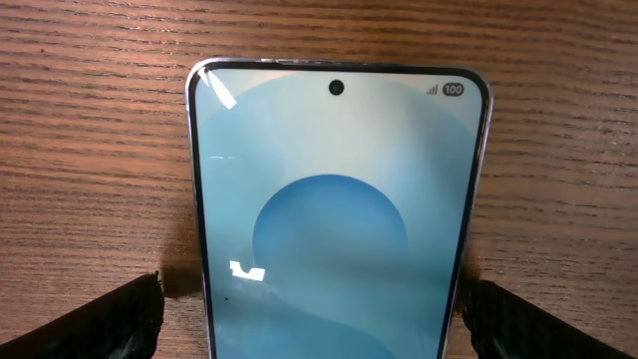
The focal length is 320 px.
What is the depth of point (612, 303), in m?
0.10
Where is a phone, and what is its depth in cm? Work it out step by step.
Position in the image: (337, 145)
Endpoints: (196, 208), (472, 208)
Apparent span = 472 - 196 = 276 px
Physical span ≈ 7.4 cm
Distance = focal length * physical span / apparent span = 320 * 7.4 / 276 = 8.6 cm
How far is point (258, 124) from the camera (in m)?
0.08
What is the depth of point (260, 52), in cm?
8.0
